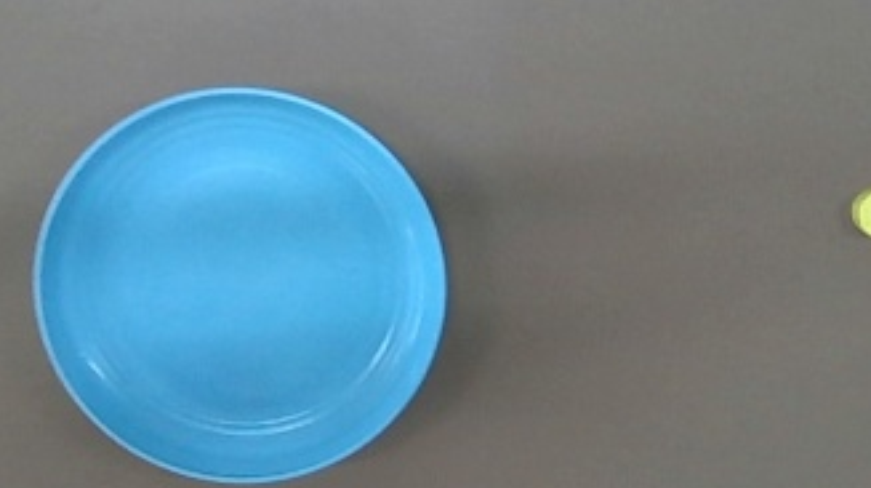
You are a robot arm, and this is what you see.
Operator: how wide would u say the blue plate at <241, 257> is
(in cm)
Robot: ~19.5 cm.
